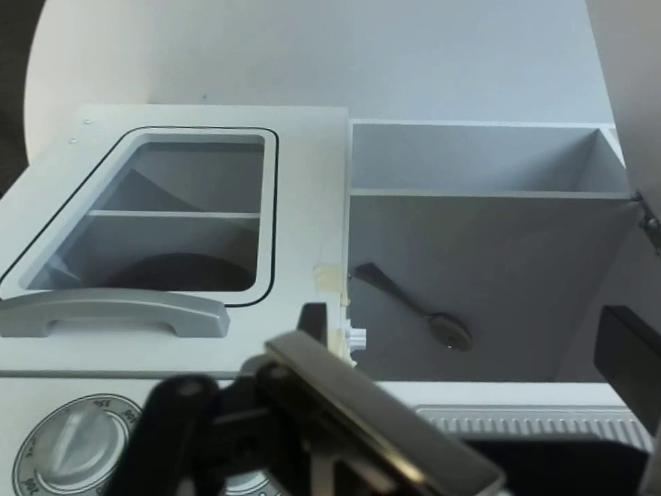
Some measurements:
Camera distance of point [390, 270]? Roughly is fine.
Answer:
45 cm
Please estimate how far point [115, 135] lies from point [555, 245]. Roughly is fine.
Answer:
39 cm
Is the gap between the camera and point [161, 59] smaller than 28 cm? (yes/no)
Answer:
no
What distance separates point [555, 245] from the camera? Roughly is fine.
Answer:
42 cm
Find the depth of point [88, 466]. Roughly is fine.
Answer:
23 cm
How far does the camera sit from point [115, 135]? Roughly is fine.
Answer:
45 cm
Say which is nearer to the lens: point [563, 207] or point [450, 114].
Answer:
point [563, 207]
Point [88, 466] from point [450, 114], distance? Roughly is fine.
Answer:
43 cm
